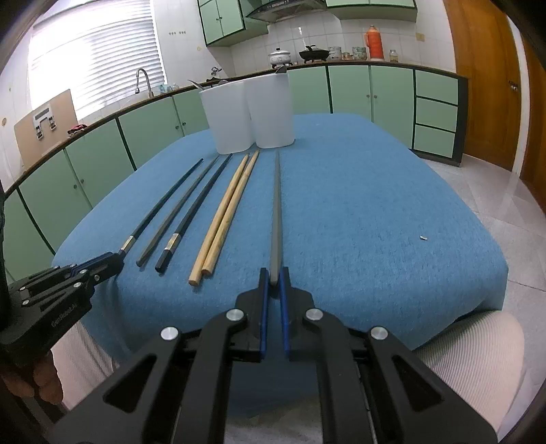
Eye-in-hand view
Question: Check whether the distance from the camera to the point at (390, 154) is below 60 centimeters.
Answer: Yep.

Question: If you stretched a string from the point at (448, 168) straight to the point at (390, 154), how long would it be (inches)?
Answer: 61.3

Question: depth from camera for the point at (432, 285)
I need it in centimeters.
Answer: 10.0

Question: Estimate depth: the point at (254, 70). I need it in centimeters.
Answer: 215.4

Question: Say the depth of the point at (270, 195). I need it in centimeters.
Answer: 20.9

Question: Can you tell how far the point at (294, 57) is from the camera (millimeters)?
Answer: 1812

